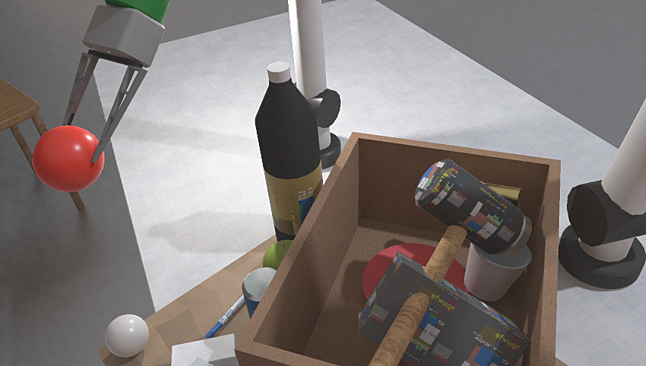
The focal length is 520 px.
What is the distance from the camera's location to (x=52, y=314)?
5.352ft

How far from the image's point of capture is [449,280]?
773 mm

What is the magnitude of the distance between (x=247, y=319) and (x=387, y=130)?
1.721ft

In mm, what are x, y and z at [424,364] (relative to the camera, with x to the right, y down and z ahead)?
(115, 206, 593)

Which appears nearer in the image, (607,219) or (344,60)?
(607,219)

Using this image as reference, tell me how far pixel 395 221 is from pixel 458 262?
13.5cm

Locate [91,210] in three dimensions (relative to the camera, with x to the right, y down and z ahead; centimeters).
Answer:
(-88.8, 10.6, 200.5)

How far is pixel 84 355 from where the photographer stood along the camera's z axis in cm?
150.7

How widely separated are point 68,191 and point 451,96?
85.7 centimetres

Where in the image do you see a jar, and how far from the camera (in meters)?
(473,209), 0.651 meters

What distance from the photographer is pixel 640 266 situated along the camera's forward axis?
2.432 ft

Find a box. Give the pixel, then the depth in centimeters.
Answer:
(443,322), 58.8 centimeters

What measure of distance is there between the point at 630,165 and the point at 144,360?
681mm

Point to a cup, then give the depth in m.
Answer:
(491, 274), 0.695 m

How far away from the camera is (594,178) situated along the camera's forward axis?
943mm

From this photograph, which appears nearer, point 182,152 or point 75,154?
point 75,154

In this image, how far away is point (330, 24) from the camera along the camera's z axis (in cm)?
156.0

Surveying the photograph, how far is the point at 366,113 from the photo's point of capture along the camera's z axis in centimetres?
116.8

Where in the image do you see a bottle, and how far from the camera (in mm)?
(288,151), 726 mm

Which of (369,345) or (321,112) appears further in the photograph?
(321,112)

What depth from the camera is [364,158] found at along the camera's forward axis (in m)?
0.82
